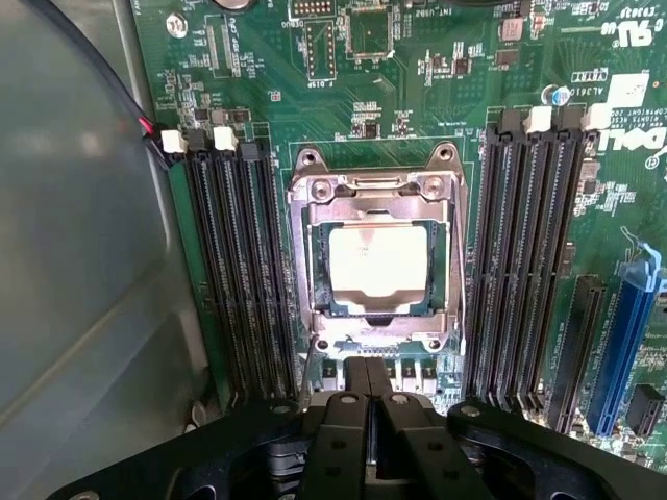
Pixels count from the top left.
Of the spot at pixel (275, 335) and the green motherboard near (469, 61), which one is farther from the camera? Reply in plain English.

Of the green motherboard near (469, 61) and the spot at pixel (275, 335), the more remote from the camera is the spot at pixel (275, 335).

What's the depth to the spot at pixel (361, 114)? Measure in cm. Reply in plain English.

The spot at pixel (361, 114) appears at a camera distance of 16.3 centimeters.

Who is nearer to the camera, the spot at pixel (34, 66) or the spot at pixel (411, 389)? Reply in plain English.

Of the spot at pixel (34, 66) and the spot at pixel (411, 389), the camera is closer to the spot at pixel (34, 66).

